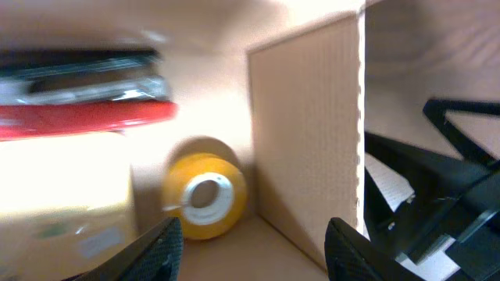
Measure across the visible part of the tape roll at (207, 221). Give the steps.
Actual size ≈ 6.0 cm
Edge pixels: (179, 161), (230, 226)
Size in the image = √((230 - 179)² + (226 - 161)²) = 83 px
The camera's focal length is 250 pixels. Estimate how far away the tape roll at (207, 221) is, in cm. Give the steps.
Depth = focal length × actual size / size in the image = 250 × 6.0 / 83 = 18.1 cm
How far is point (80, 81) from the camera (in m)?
0.132
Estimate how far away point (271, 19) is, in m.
0.189
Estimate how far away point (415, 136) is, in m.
0.296
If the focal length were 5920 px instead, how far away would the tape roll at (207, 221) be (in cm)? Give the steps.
Depth = focal length × actual size / size in the image = 5920 × 6.0 / 83 = 428.0 cm
